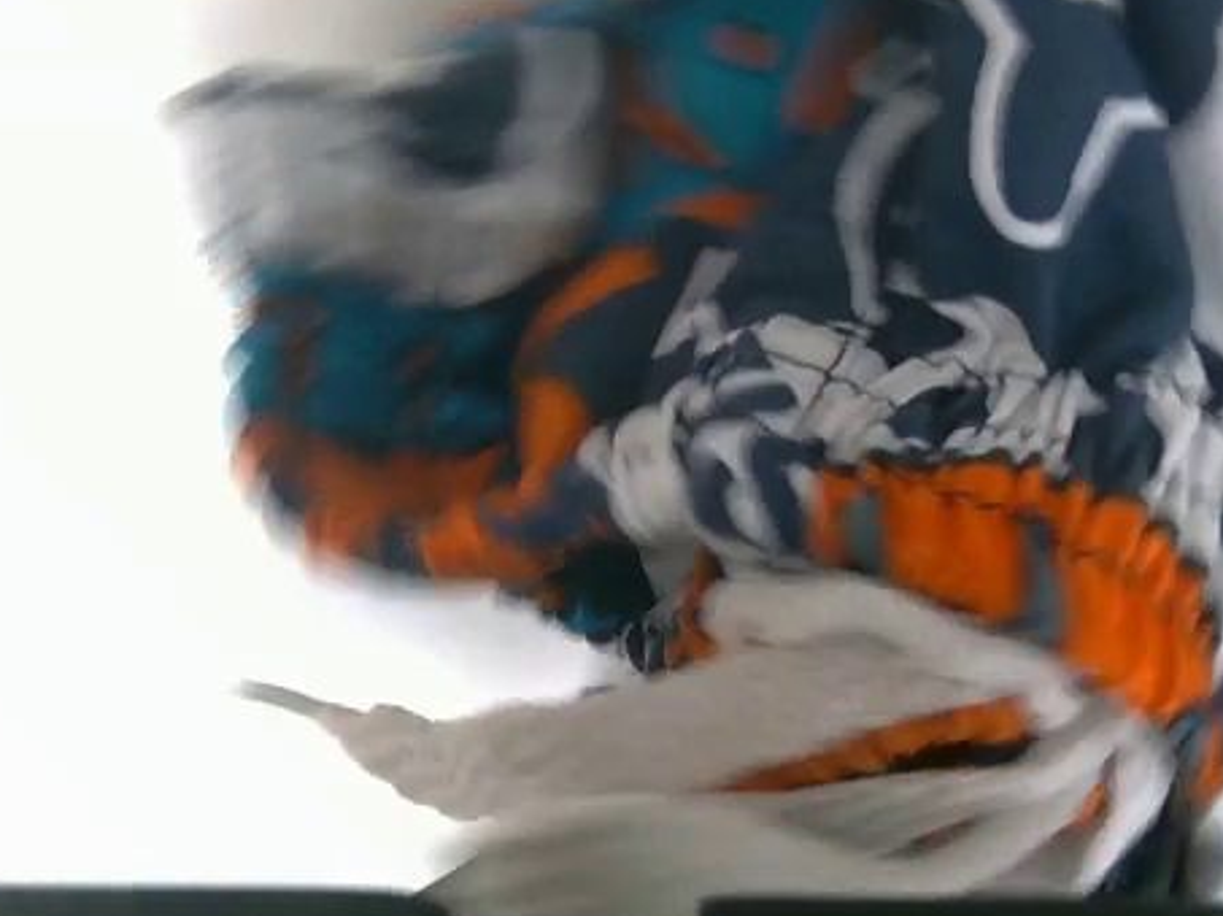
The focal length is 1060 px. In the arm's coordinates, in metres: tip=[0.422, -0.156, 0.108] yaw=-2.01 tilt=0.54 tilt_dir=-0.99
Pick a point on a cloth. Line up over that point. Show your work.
Cloth: at (1011, 290)
Where the gripper would land: (580, 474)
Offset right in the picture ~ 0.036 m
Offset up in the picture ~ 0.055 m
Picture right, in the arm's axes = (cos(yaw), sin(yaw)) = (cos(-2.01), sin(-2.01)) = (-0.425, -0.905)
Picture up, in the arm's axes = (-sin(yaw), cos(yaw)) = (0.905, -0.425)
Move = offset right * picture right + offset up * picture up = 0.036 * (-0.425, -0.905) + 0.055 * (0.905, -0.425) = (0.034, -0.056) m
New position = tip + move = (0.422, -0.156) + (0.034, -0.056) = (0.456, -0.212) m
Length of the move = sqrt(0.034**2 + (-0.056)**2) = 0.066 m
Lined up before moving (within 0.02 m)? 0.066 >= 0.02, so no
